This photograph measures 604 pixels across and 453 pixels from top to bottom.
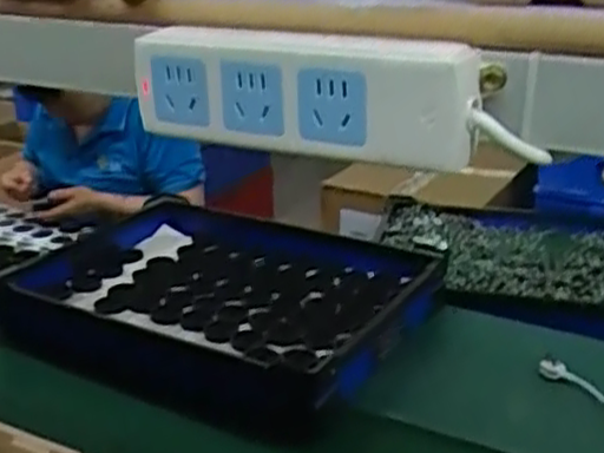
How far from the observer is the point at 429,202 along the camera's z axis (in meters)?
1.823

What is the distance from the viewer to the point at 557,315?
4.507 ft

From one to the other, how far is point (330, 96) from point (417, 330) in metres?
0.916

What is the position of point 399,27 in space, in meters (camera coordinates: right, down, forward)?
(0.042, -0.087, 0.359)

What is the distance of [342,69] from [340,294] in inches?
39.96

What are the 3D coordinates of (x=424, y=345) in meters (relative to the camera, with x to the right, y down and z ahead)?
(0.181, 0.176, 1.222)

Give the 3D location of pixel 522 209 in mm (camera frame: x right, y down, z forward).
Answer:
(480, -37, 1801)

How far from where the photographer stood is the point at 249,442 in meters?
1.139

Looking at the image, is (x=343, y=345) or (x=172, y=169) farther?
(x=172, y=169)

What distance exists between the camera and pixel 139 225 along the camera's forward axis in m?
1.521

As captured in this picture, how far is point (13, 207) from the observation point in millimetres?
1699

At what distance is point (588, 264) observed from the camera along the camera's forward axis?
4.798ft

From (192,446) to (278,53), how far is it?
903mm

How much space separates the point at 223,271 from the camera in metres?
1.419

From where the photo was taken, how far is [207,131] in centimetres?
39.2

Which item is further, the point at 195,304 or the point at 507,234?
the point at 507,234

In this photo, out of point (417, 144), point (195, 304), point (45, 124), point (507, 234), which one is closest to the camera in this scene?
point (417, 144)

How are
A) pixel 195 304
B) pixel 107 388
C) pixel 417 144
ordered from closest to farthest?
pixel 417 144 < pixel 107 388 < pixel 195 304

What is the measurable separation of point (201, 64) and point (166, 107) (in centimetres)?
3.2

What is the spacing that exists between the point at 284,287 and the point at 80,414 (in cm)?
38.3

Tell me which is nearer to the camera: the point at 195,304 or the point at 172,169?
the point at 195,304

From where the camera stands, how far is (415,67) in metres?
0.335

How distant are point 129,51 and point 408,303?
92.3 cm
